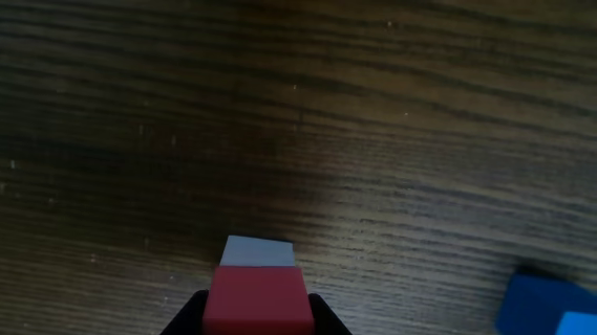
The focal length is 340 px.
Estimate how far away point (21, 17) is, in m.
0.122
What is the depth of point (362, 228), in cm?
13.5
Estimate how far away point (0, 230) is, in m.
0.141
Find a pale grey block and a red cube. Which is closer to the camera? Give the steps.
Pale grey block: pixel (259, 251), depth ≈ 12.2 cm
Red cube: pixel (253, 307), depth ≈ 8.1 cm
Compare the depths: 8.1 < 12.2
Answer: red cube
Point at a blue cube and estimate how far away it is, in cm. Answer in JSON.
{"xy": [550, 327], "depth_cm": 11.7}
